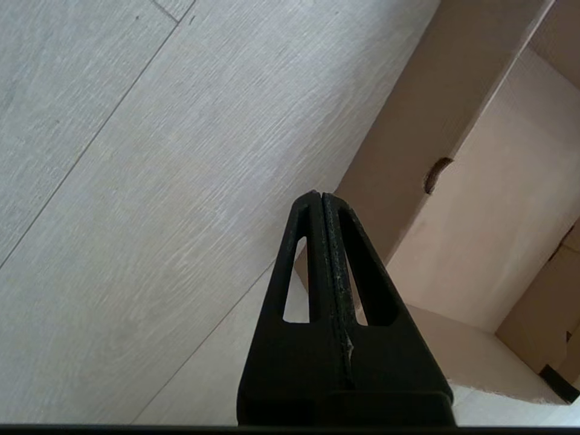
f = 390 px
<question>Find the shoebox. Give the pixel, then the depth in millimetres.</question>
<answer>(504, 212), 407 mm</answer>
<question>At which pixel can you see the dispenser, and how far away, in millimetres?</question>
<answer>I can't spot any dispenser.</answer>
